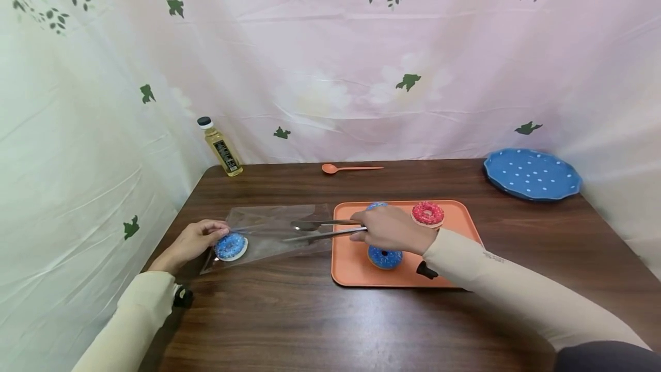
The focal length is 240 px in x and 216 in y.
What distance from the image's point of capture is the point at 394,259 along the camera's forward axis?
458 millimetres

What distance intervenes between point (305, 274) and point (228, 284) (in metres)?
0.160

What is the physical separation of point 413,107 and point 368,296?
47.4 cm

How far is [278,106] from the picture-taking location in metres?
0.589

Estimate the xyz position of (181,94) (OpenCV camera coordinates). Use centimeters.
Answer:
(-36.2, -25.2, 59.2)

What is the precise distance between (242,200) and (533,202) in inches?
28.21

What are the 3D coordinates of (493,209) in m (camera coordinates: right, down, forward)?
(0.392, 0.061, 0.559)

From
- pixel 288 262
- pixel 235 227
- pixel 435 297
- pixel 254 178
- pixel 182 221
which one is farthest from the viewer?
pixel 254 178

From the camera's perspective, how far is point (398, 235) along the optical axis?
0.360 metres

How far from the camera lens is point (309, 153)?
0.712 m

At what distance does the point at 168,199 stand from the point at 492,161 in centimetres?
86.2

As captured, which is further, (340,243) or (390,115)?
(390,115)

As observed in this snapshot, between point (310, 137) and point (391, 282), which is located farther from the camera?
point (310, 137)

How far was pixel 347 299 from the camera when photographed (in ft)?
1.441

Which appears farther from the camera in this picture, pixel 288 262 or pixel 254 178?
pixel 254 178

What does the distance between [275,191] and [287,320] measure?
34.7 centimetres

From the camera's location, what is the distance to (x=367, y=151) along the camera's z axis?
27.24 inches

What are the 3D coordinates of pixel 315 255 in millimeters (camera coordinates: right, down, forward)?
(-23, 162, 500)

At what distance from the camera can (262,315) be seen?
1.444 ft

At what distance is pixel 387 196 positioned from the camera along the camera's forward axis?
2.000 feet

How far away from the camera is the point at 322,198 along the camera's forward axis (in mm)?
620

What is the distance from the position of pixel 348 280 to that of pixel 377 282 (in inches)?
2.15

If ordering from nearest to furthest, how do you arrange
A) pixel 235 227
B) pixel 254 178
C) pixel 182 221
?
pixel 235 227, pixel 182 221, pixel 254 178
